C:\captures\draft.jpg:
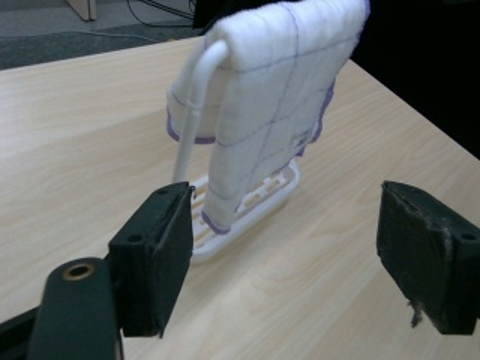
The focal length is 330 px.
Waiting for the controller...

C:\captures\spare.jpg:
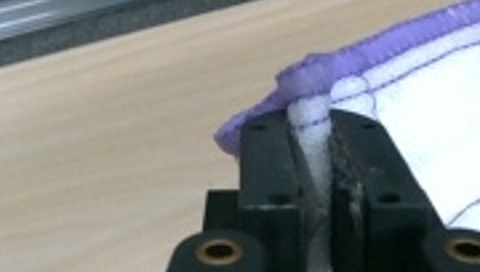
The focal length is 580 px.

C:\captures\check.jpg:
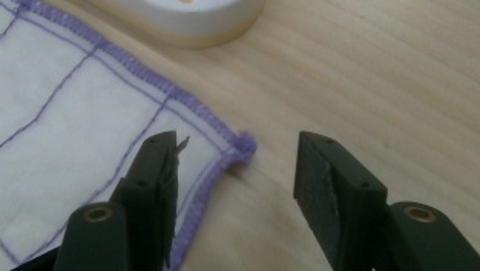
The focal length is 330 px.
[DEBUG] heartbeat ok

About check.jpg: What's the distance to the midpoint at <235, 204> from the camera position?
13.2cm
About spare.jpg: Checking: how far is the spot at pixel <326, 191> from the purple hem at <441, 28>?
5.3cm
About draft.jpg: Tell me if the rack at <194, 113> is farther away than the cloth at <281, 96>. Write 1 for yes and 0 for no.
0
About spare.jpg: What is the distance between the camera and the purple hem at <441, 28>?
12.4cm
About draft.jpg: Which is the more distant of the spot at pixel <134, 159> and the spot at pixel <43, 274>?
the spot at pixel <134, 159>
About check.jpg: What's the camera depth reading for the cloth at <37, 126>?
14.0cm
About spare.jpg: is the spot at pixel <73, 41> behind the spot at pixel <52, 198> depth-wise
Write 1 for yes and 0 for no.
1
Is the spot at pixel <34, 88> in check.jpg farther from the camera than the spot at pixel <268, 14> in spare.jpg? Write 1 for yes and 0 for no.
0
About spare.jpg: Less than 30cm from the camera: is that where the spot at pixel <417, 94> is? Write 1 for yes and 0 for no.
1
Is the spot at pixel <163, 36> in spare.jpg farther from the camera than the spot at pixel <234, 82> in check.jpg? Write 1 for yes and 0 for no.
1
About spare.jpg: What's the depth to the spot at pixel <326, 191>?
9.3cm
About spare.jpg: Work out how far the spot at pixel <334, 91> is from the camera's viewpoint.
10.6cm
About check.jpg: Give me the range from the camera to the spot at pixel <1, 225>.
12.5cm
